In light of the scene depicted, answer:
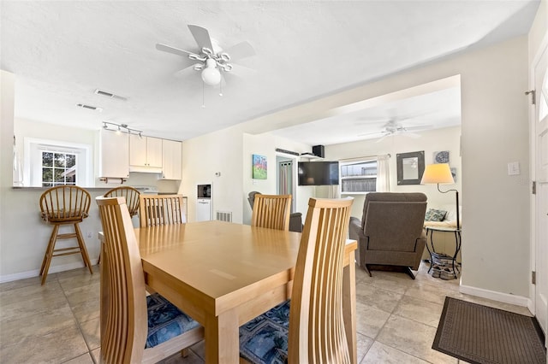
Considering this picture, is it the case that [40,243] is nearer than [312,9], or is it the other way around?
[312,9]

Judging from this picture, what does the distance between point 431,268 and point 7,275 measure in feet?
16.6

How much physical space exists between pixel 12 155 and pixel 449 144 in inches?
274

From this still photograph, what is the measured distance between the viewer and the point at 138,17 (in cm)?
174

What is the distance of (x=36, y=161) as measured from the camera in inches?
168

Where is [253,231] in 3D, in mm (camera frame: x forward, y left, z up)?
(1705, 157, -375)

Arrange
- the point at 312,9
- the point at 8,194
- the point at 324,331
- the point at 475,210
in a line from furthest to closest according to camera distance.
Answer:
the point at 8,194
the point at 475,210
the point at 312,9
the point at 324,331

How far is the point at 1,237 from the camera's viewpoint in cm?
258

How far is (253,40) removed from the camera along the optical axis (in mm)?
2020

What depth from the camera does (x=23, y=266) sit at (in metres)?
2.71

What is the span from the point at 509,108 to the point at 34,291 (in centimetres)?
493

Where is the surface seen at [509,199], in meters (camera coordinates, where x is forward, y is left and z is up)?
(2.04, -2.11, -0.16)

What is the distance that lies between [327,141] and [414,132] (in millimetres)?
1998

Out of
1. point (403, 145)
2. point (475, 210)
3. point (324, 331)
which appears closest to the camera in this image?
point (324, 331)

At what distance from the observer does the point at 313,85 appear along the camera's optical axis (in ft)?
9.45

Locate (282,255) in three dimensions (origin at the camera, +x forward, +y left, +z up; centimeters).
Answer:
(107, -4, -35)

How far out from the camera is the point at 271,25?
185 cm

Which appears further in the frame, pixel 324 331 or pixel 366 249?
pixel 366 249

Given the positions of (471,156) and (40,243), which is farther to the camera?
(40,243)

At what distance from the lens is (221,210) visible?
4871 millimetres

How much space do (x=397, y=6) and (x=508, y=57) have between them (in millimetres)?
1302

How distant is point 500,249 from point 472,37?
1.93 meters

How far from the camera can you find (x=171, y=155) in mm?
5809
